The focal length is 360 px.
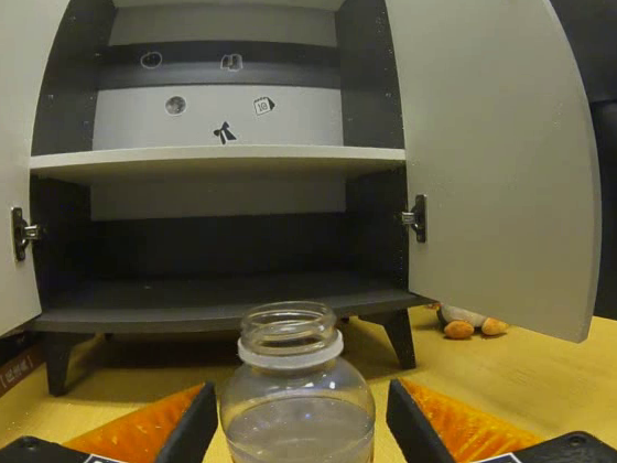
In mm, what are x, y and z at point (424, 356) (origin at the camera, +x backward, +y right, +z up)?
(-481, 172, -211)

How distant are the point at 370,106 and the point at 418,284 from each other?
12.65 inches

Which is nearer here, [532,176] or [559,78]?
[559,78]

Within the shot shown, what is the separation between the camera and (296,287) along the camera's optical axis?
1.673 ft

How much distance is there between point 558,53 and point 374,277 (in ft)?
1.43

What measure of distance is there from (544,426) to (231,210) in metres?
0.60

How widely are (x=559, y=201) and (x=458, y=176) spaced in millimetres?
124

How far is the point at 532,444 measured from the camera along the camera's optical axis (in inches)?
3.00

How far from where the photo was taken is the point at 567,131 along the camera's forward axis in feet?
0.66

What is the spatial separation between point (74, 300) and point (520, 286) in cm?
51.9

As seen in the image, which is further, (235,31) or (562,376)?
(235,31)

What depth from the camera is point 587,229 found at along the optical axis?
0.20m

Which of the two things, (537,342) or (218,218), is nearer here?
(537,342)

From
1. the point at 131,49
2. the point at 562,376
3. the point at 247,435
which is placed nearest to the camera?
the point at 247,435

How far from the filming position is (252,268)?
65.8 cm

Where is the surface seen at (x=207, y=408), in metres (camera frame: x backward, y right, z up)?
(-0.137, -0.045, -0.089)

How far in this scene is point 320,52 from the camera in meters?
0.65

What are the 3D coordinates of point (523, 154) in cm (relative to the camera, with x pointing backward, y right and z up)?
(-24.9, 17.7, 7.2)

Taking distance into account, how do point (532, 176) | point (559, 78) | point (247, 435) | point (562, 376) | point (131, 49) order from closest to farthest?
point (247, 435)
point (559, 78)
point (532, 176)
point (562, 376)
point (131, 49)

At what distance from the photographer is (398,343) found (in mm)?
449

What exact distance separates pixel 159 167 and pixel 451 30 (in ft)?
1.23

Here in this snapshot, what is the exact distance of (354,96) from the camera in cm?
58.9

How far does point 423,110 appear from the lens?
1.237 ft
